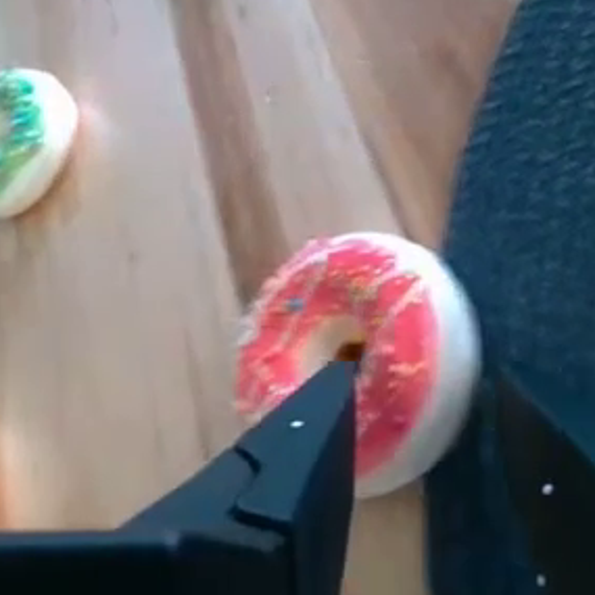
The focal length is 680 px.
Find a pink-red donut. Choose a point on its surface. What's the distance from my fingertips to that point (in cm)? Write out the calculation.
Where the fingertips would meet: at (436, 386), depth: about 10.9 cm
Pink-red donut: at (364, 301), depth: about 11.6 cm
Ahead = object depth - fingertip depth = 11.6 - 10.9 = 0.7 cm
Right of the fingertips: about -1.2 cm
Down from the fingertips: about -1.3 cm
Straight-line distance = sqrt(ahead^2 + right^2 + down^2) = sqrt(0.7^2 + (-1.2)^2 + (-1.3)^2) = 1.9 cm
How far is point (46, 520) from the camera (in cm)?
17.0
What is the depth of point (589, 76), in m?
0.134
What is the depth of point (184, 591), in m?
0.036
